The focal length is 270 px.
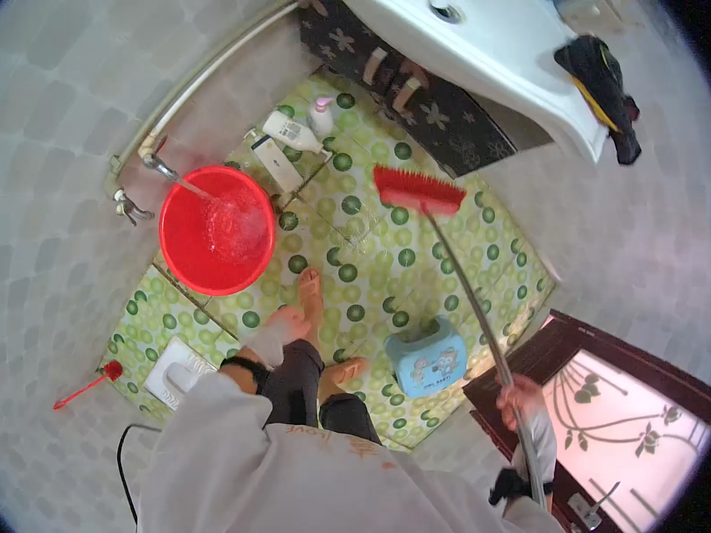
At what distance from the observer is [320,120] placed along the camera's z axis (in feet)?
2.581

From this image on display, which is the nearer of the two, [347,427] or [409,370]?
[347,427]

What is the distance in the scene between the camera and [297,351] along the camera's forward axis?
602 mm

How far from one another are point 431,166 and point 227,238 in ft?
2.771

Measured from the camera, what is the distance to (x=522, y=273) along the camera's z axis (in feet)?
3.923

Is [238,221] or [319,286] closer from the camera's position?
[238,221]

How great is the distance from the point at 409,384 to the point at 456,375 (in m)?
0.226

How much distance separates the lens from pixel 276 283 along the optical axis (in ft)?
3.384

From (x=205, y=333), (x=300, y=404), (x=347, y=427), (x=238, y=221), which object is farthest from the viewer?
(x=205, y=333)

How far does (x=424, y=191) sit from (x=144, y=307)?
4.328 ft

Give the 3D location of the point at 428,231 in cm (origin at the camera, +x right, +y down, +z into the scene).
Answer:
(29.3, -14.0, 106.3)

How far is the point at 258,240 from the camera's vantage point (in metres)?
0.938

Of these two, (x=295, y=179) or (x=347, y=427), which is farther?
(x=295, y=179)

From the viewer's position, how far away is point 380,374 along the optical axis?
3.777 ft

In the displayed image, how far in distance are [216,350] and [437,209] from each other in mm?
1096

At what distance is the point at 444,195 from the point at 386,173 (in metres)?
0.264

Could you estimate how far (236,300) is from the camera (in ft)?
3.334

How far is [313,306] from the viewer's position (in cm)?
100.5

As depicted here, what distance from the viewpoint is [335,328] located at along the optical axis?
109.5cm

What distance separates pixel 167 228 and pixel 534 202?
144.0 cm

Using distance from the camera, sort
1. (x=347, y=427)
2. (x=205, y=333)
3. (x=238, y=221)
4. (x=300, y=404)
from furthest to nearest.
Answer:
(x=205, y=333) > (x=238, y=221) > (x=347, y=427) > (x=300, y=404)

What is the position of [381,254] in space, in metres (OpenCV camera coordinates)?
(0.104, -0.048, 1.069)

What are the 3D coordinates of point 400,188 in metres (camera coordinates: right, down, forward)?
(0.182, -0.304, 1.034)
